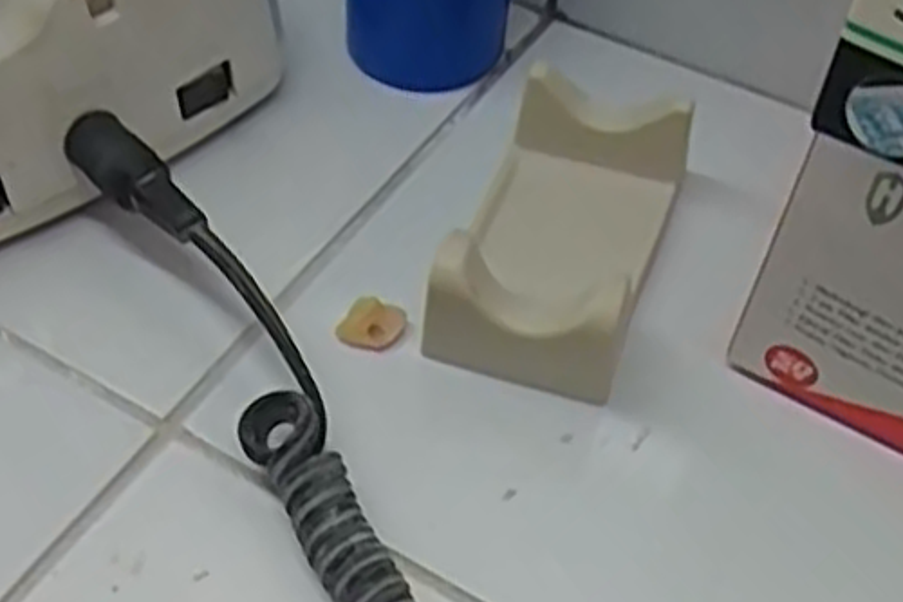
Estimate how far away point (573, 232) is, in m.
0.27
